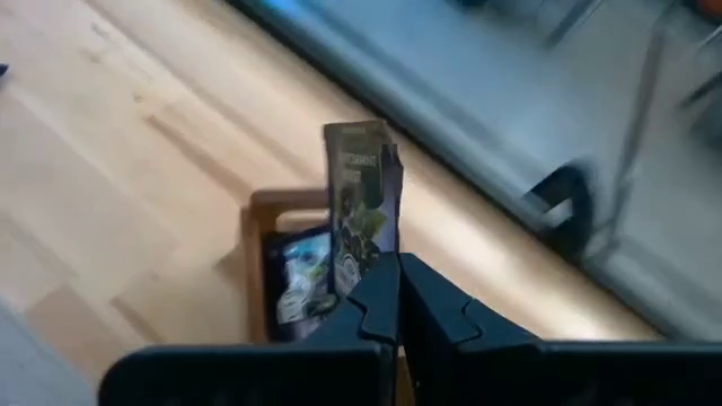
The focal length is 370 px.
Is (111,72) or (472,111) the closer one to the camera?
(111,72)

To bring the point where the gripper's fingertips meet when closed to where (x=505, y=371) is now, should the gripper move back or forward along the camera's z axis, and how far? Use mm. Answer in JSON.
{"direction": "back", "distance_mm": 66}

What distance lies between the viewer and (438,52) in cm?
211.6

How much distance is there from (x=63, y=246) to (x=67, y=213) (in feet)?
0.07

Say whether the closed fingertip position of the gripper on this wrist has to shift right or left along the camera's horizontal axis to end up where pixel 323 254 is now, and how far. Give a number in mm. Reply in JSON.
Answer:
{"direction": "left", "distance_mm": 34}

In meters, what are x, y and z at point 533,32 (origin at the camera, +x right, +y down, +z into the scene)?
(1.199, -1.251, 2.641)

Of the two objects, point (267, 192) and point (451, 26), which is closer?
point (267, 192)

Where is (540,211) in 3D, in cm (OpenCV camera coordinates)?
(15.2, 0.6, 32.2)

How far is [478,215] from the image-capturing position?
0.31 metres

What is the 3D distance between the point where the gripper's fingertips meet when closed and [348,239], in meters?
0.03

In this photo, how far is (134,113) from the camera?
251 millimetres

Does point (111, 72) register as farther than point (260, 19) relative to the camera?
No

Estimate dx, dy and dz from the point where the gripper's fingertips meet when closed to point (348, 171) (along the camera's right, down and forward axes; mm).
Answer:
(-17, -30, 22)

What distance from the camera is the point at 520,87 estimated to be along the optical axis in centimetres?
224.6

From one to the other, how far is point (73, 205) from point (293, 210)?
0.13m

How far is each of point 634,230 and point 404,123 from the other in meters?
2.13

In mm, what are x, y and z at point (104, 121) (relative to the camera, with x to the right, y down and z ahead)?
(-174, -55, 241)

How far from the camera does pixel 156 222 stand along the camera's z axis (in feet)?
0.72

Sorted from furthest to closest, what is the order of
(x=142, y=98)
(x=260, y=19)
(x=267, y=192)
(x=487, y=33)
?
(x=487, y=33), (x=260, y=19), (x=142, y=98), (x=267, y=192)

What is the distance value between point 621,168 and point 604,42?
1.34 m

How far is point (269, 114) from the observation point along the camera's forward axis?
0.960 feet

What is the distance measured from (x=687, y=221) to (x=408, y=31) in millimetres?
1988

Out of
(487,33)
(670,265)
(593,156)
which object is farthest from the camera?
(487,33)

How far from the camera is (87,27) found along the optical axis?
27.6 cm

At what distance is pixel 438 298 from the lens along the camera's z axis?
7.6 centimetres

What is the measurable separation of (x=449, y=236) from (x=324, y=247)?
0.427 feet

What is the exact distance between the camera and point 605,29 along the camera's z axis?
119.12 inches
